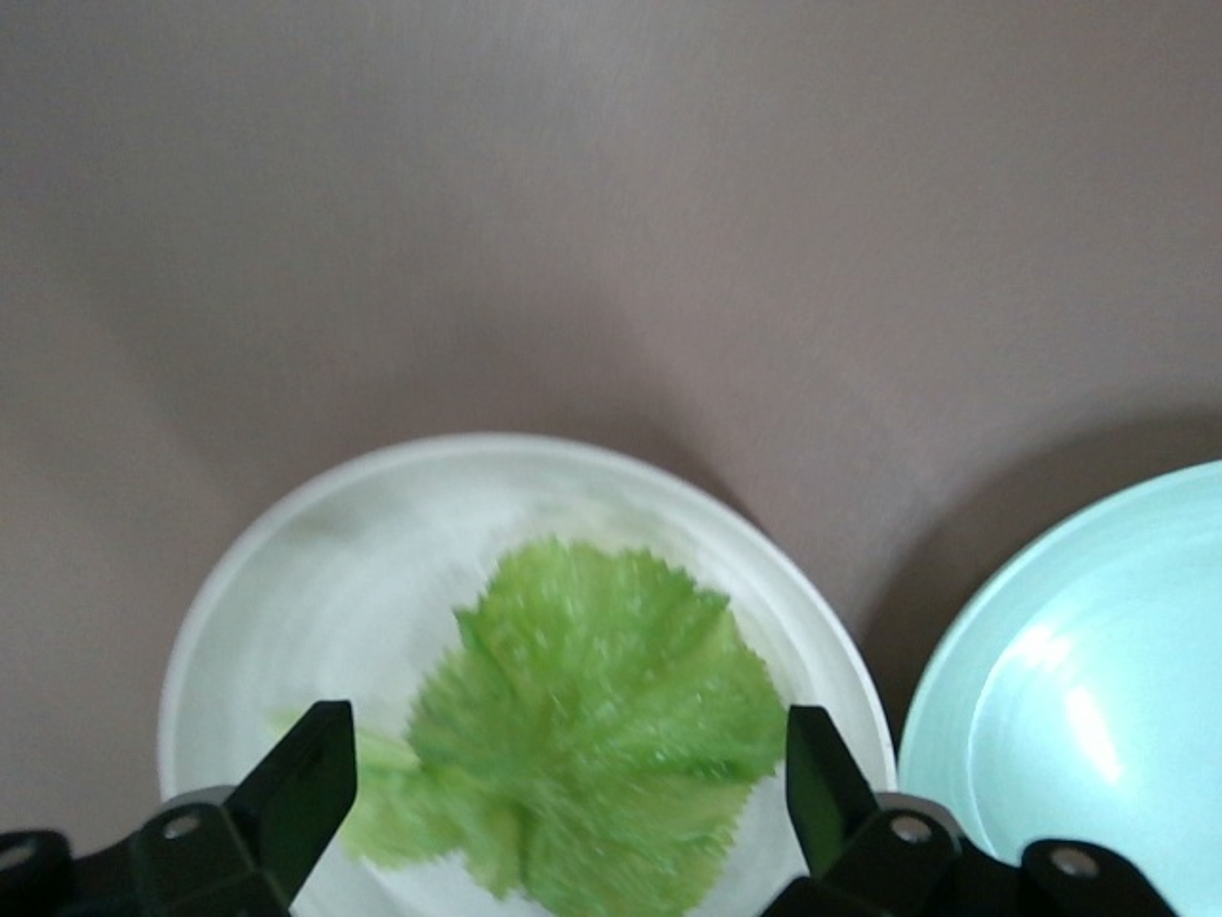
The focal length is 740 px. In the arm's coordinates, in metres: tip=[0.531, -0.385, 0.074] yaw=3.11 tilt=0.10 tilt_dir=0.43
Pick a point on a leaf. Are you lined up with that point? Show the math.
Leaf: at (592, 709)
Where the gripper would land: (598, 655)
Gap right in the picture: about -0.001 m
Gap up in the picture: about -0.016 m
Picture right, in the arm's axes = (cos(yaw), sin(yaw)) = (cos(3.11), sin(3.11)) = (-1.000, 0.032)
Picture up, in the arm's axes = (-sin(yaw), cos(yaw)) = (-0.032, -1.000)
Move = gap right * picture right + gap up * picture up = -0.001 * (-1.000, 0.032) + (-0.016) * (-0.032, -1.000) = (0.002, 0.016) m
Target = tip + move = (0.531, -0.385) + (0.002, 0.016) = (0.533, -0.369) m
Distance to move = sqrt(0.002^2 + 0.016^2) = 0.016 m
Lined up (within 0.02 m)? 0.016 < 0.02, so yes
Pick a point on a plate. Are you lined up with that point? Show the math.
Plate: at (363, 554)
Where the gripper would land: (598, 655)
Gap right in the picture: about -0.073 m
Gap up in the picture: about 0.028 m
Picture right, in the arm's axes = (cos(yaw), sin(yaw)) = (cos(3.11), sin(3.11)) = (-1.000, 0.032)
Picture up, in the arm's axes = (-sin(yaw), cos(yaw)) = (-0.032, -1.000)
Move = gap right * picture right + gap up * picture up = -0.073 * (-1.000, 0.032) + 0.028 * (-0.032, -1.000) = (0.072, -0.030) m
Target = tip + move = (0.531, -0.385) + (0.072, -0.030) = (0.603, -0.415) m
Distance to move = sqrt(0.072^2 + (-0.030)^2) = 0.078 m
Lined up (within 0.02 m)? 0.078 >= 0.02, so no
